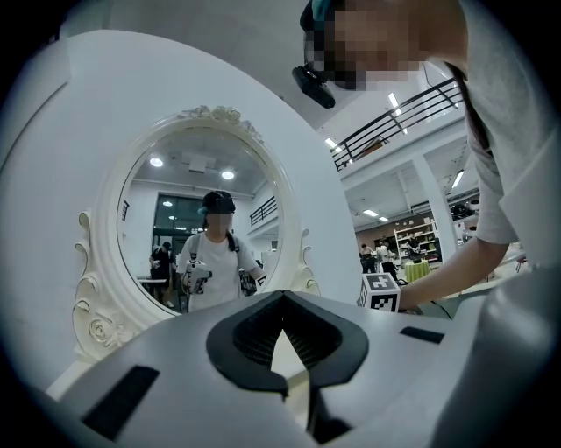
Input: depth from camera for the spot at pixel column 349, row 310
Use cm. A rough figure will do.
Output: 7 centimeters
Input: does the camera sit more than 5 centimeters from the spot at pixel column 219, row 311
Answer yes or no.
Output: yes
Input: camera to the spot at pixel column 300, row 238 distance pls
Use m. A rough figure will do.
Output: 0.42 meters
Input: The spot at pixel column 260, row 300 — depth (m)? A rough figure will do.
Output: 0.09 meters
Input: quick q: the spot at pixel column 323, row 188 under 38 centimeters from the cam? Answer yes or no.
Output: no
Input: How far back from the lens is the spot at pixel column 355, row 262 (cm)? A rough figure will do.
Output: 72 centimeters
